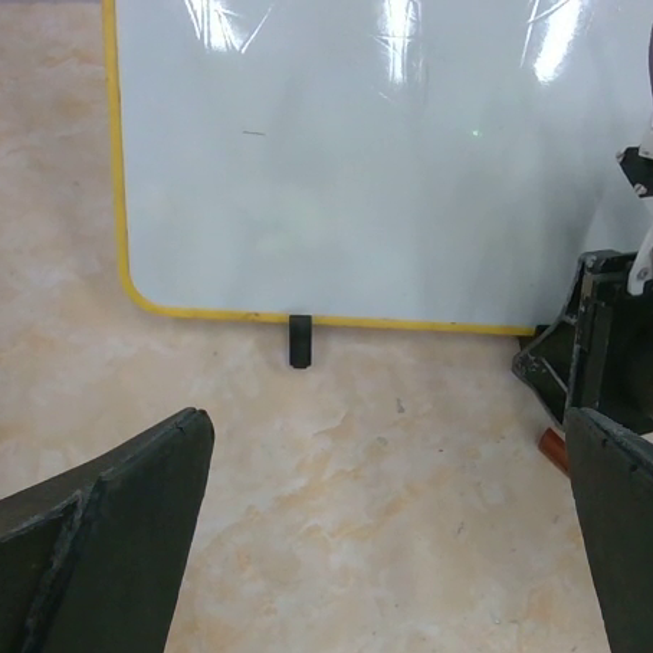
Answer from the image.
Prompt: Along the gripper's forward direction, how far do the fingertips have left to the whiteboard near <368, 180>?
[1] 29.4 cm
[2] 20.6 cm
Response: [2]

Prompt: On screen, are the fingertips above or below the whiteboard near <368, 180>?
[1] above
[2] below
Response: [2]

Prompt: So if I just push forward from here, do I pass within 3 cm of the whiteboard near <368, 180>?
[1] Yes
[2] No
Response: [2]

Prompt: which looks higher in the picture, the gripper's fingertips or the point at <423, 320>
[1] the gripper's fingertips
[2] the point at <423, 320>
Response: [2]

